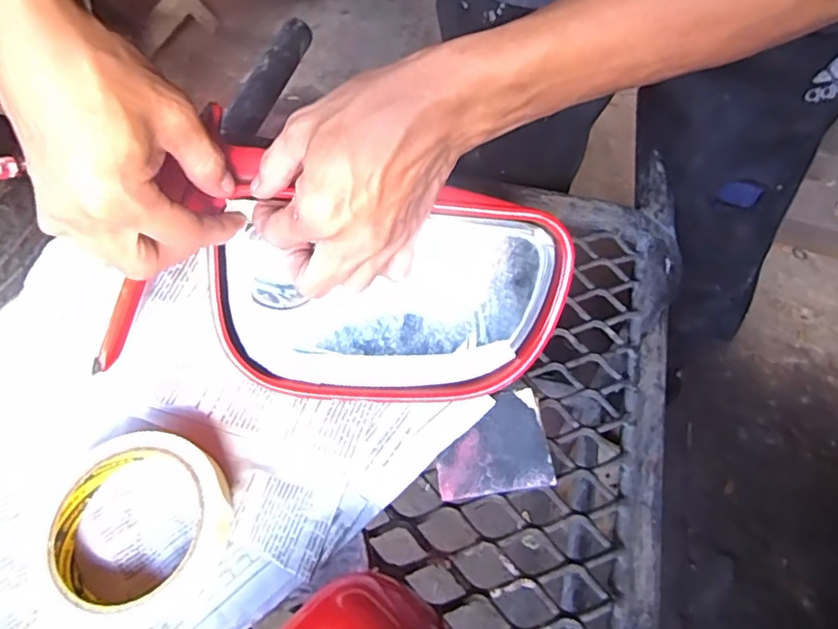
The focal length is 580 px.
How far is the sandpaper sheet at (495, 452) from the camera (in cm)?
35.3
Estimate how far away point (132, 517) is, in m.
0.31
